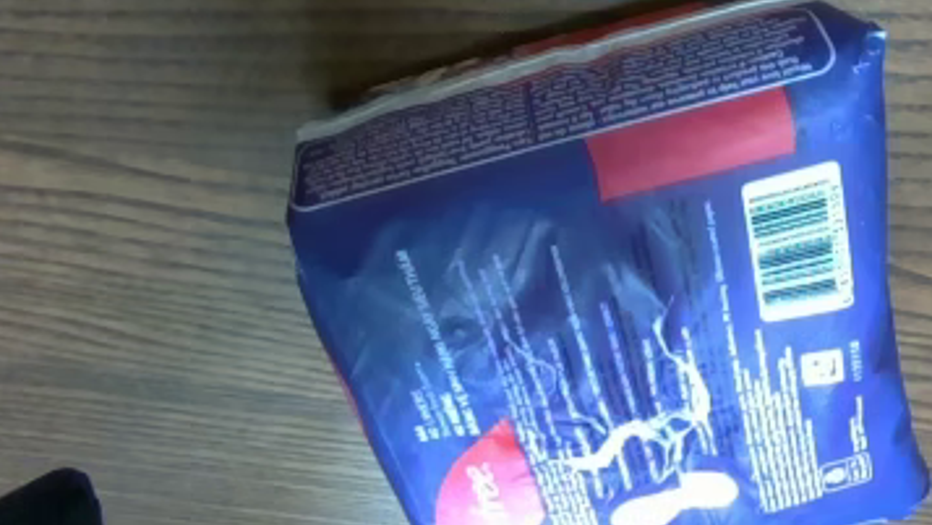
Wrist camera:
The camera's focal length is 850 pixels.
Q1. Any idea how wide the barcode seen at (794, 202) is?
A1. 0.8 inches

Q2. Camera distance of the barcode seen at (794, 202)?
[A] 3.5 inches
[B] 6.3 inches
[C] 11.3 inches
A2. B

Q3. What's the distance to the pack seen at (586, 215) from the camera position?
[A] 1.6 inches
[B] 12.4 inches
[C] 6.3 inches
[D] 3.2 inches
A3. C

